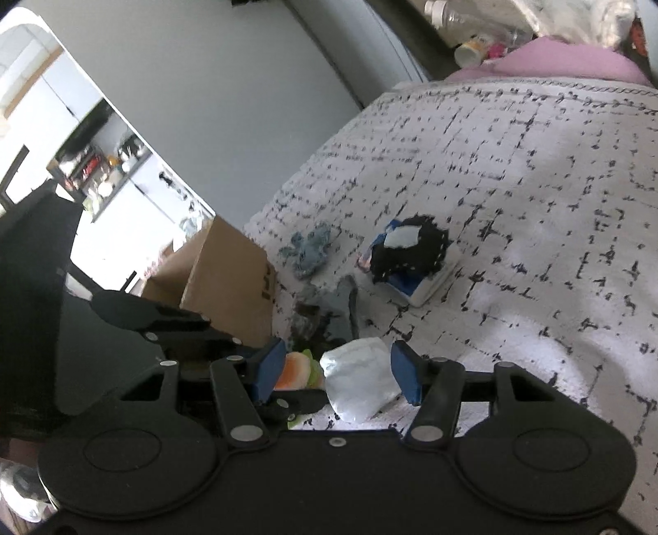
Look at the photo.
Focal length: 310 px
Find the open cardboard box and give the pixel.
Answer: (222, 280)
Tell me how far into the scene the surface at (160, 40) sits, measured from the camera.
Answer: ~85.3 centimetres
What's the distance to the surface at (135, 258) from the camera position?
Answer: ~228.5 centimetres
